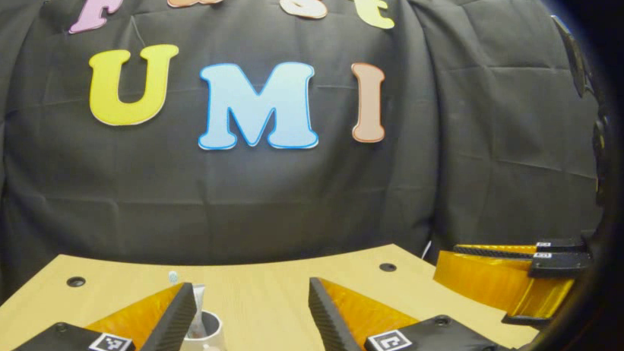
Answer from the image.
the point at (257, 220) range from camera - 809 mm
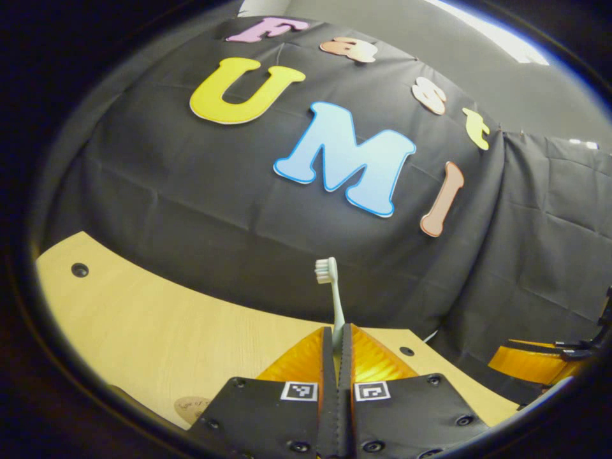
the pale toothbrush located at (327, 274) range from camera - 174 mm
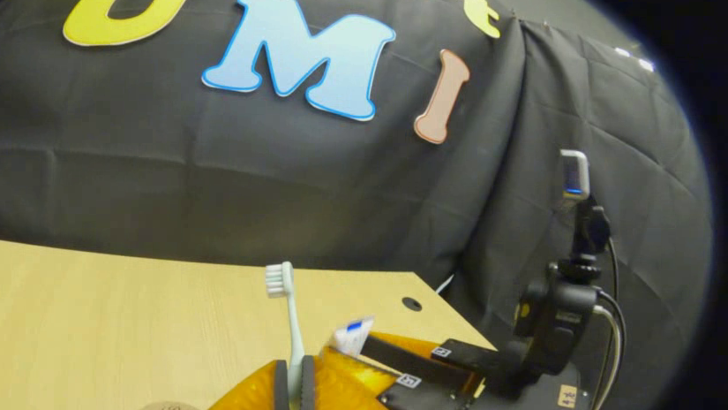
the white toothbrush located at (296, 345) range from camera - 138 mm
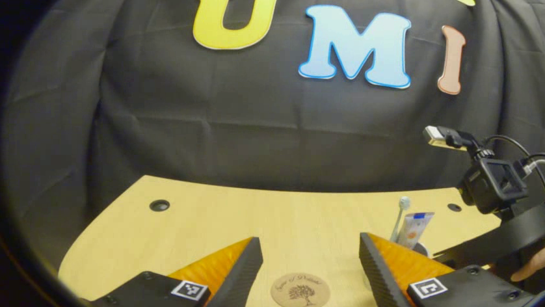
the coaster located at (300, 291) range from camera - 295 mm
